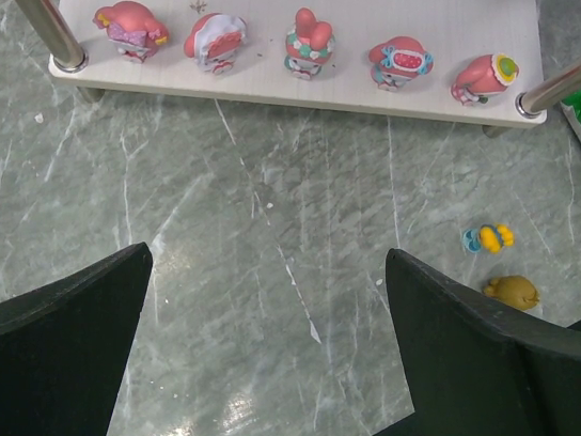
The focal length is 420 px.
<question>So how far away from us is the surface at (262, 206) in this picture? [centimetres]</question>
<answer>44.7 centimetres</answer>
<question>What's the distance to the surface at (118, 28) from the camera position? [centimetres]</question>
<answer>33.5 centimetres</answer>
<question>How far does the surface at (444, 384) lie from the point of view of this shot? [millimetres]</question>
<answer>95 millimetres</answer>
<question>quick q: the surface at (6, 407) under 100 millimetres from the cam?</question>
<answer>yes</answer>
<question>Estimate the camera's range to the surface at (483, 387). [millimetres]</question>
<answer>77 millimetres</answer>
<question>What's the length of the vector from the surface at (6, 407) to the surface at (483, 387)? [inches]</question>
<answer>3.4 inches</answer>
